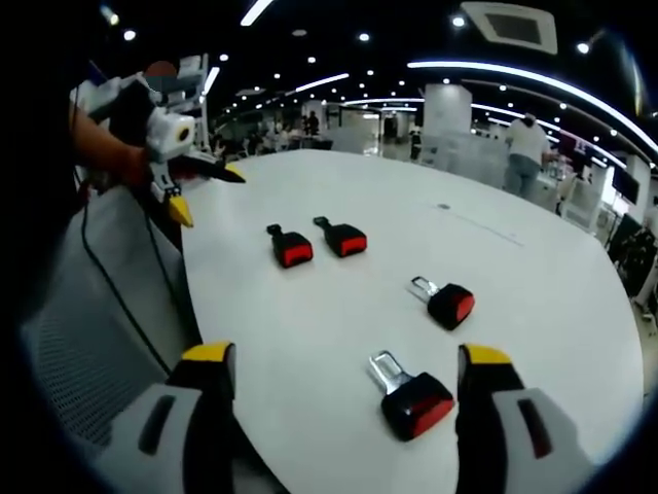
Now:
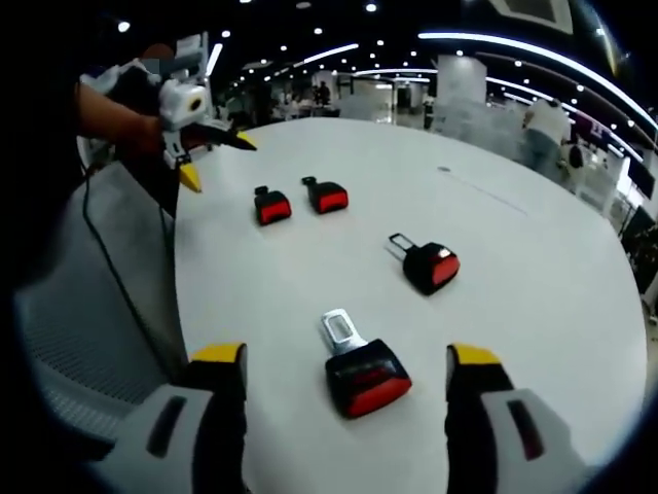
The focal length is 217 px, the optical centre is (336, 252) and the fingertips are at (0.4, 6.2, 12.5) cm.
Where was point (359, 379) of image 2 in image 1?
[414, 407]
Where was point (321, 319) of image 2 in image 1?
[368, 361]
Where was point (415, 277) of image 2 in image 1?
[440, 315]
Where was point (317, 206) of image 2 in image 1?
[336, 249]
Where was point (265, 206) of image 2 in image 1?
[287, 248]
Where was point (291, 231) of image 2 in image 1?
[315, 274]
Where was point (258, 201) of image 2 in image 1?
[278, 242]
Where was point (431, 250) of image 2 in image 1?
[451, 291]
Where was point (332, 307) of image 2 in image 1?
[375, 349]
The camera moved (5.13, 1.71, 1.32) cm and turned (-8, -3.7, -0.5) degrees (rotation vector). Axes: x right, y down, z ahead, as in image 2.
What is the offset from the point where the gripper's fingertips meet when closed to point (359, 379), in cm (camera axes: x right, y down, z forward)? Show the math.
Match in image 1: (414, 407)
Lens distortion: too large to triangulate
Depth by eye ≈ 11.8 cm
Right of the camera ≈ 1.5 cm
Down from the camera ≈ 7.9 cm
Offset = (right, down, depth) - fingertips = (1.5, 7.9, 11.8) - (0.4, 6.2, 12.5) = (1.1, 1.7, -0.7) cm
Between the fingers? maybe
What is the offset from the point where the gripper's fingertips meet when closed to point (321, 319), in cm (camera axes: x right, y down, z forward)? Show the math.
Match in image 1: (368, 361)
Lens distortion: small
With the camera's turn undone = (368, 361) rotated by (8, 3.7, 0.5) degrees = (379, 327)
Shift in x = 379 - 321 = 58 px
Pixels from centre = 379 - 336 = 43 px
Depth = (focal length · move right - pixels from centre · move ahead) / shift = (217 · 5.13 - 43 · 1.32) / 58 = (1113.21 - 56.76) / 58 = 1056.45 / 58 = 18.2 cm
Right of the camera ≈ -1.3 cm
Down from the camera ≈ 5.8 cm
Offset = (right, down, depth) - fingertips = (-1.3, 5.8, 18.2) - (0.4, 6.2, 12.5) = (-1.7, -0.4, 5.7) cm
Between the fingers? no
